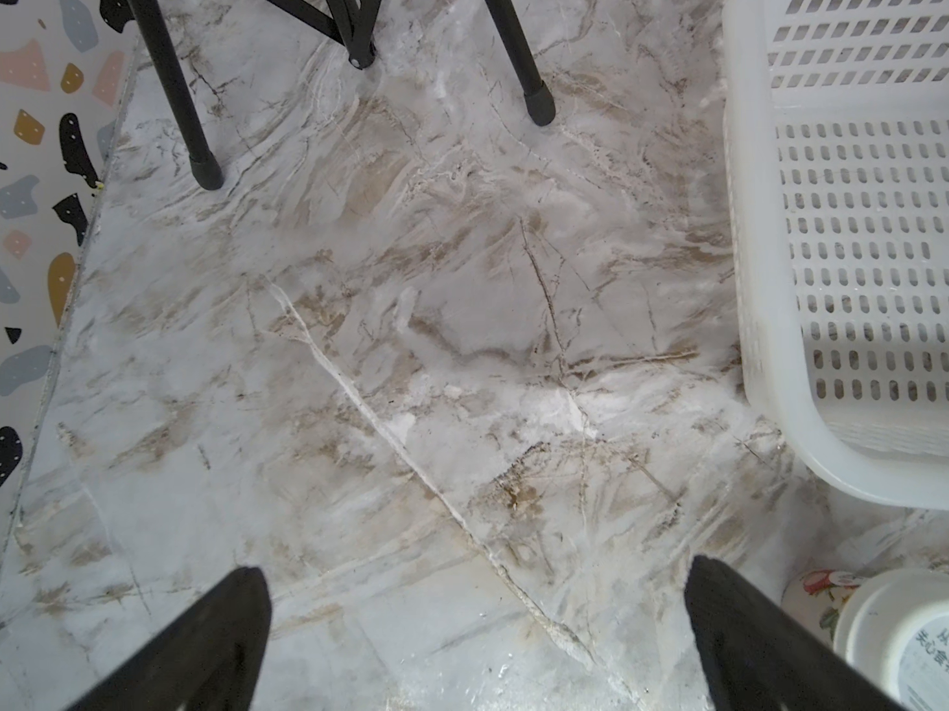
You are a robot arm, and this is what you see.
Fingertips: closer than 33cm to the Chobani cup located at (915,628)? True or false? -> True
